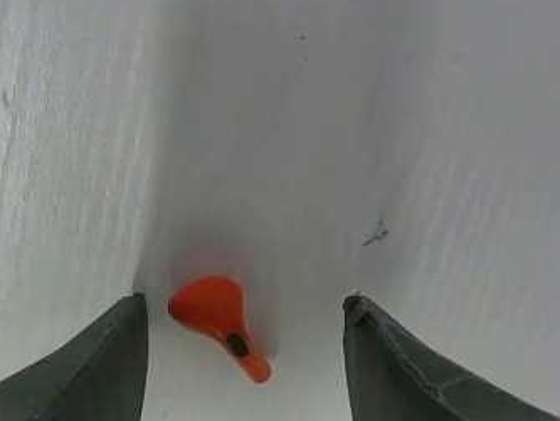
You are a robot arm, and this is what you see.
> How far does the camera sit from point [348, 238]? Reply in plain English.
Maybe 6in.
> How far into the scene is point [394, 172], counting from the camera? Reply in plain English.
6in from the camera.
> dist point [540, 335] to point [5, 14]? Reply in plain English.
That's roughly 6in.
> Point [5, 14] or point [458, 275]: which one is nearer the camera? Reply in plain English.
Should be point [5, 14].
> Can you measure point [458, 275] to point [74, 162]? Reply in plain English.
It comes to 4in.
> Which of the two, point [74, 162] or point [540, 335], is further from the camera? Reply in plain English.
Point [540, 335] lies farther out.
> Please report the distance between the lens and point [266, 248]. Reply in plain English.
Somewhere near 6in.
